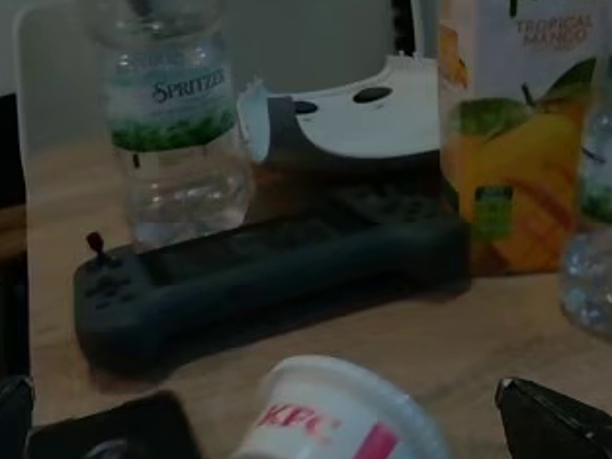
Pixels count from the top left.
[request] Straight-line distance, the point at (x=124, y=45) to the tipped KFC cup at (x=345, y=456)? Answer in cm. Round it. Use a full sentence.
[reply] Between the point at (x=124, y=45) and the tipped KFC cup at (x=345, y=456), the distance is 28 centimeters.
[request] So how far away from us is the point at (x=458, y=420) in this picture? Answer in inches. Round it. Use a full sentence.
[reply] The distance from the camera to the point at (x=458, y=420) is 13 inches.
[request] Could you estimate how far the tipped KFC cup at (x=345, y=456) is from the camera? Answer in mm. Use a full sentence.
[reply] In this image, the depth of the tipped KFC cup at (x=345, y=456) is roughly 234 millimeters.
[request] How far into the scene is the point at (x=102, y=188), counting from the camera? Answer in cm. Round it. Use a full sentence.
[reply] From where the picture was taken, the point at (x=102, y=188) is about 57 centimeters away.
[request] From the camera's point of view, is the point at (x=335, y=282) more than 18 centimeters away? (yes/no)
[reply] Yes
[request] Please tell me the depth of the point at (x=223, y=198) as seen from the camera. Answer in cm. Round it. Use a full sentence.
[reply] The z-distance from the camera to the point at (x=223, y=198) is 48 centimeters.
